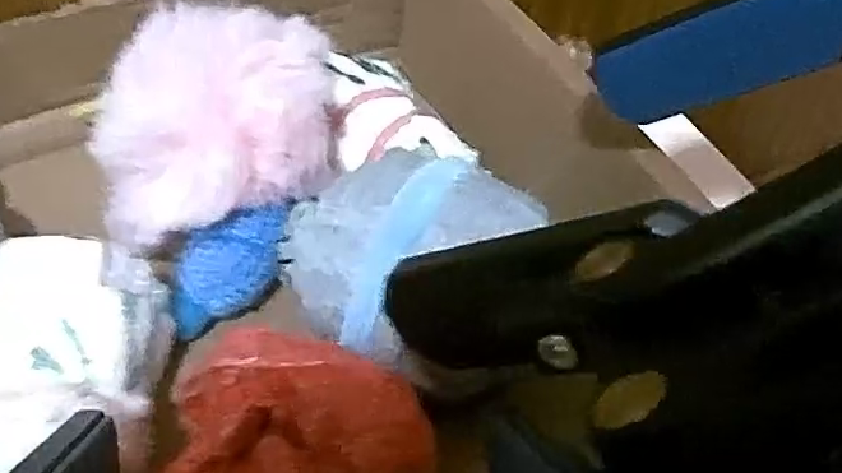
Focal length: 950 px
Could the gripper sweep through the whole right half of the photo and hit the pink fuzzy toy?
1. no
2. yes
1
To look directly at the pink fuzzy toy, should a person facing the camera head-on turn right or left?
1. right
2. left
1
